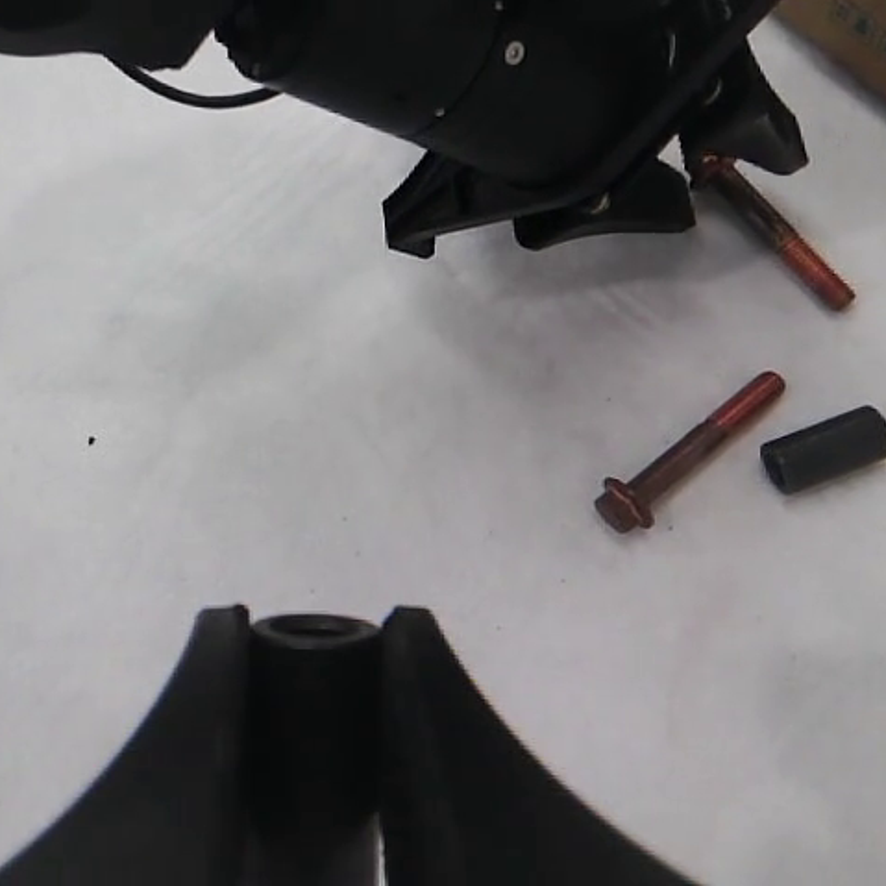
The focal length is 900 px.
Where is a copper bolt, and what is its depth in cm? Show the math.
Position in the image: (626, 502)
Endpoints: (605, 518), (767, 408)
Apparent size = √((767 - 605)² + (518 - 408)²) = 196 px
Real size ≈ 6.8 cm
Distance = focal length × real size / apparent size = 900 × 6.8 / 196 = 31.2 cm
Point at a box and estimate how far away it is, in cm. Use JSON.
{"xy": [848, 26], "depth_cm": 32.1}
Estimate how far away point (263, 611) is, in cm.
33.1
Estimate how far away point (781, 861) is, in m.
0.266
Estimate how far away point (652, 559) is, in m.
0.301
